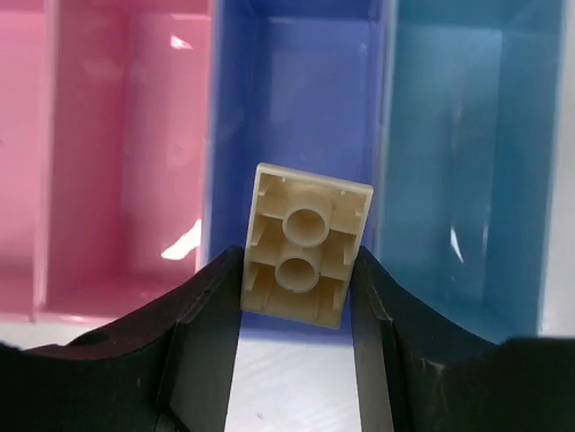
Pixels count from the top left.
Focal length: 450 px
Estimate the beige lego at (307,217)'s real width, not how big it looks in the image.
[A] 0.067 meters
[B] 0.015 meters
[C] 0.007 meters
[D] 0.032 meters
[D] 0.032 meters

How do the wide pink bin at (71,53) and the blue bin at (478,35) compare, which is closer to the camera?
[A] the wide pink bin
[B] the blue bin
[A] the wide pink bin

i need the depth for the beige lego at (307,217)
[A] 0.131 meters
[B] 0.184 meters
[A] 0.131 meters

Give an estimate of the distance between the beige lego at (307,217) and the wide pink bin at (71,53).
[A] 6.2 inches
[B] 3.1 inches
[A] 6.2 inches

